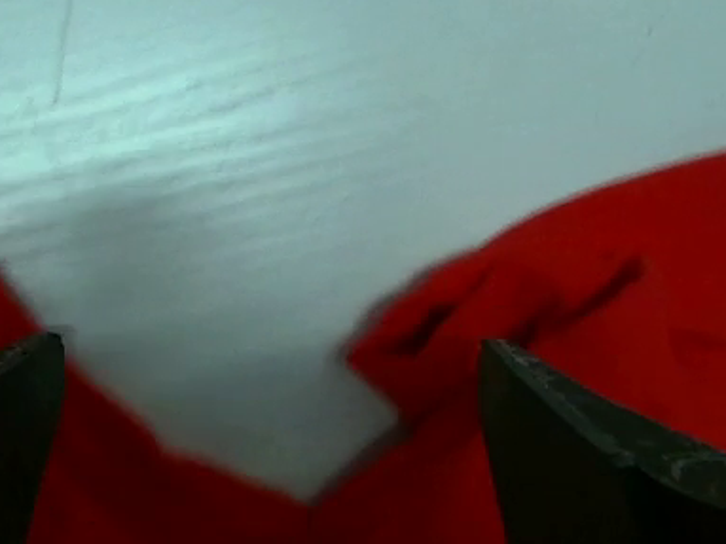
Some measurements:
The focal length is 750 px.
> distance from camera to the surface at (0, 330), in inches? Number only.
5.9
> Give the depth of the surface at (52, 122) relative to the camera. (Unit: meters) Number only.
0.148
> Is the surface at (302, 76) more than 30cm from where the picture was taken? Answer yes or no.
No
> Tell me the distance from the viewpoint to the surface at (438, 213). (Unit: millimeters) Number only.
178
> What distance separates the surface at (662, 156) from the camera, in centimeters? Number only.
19.6
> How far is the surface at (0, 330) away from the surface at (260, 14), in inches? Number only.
3.5
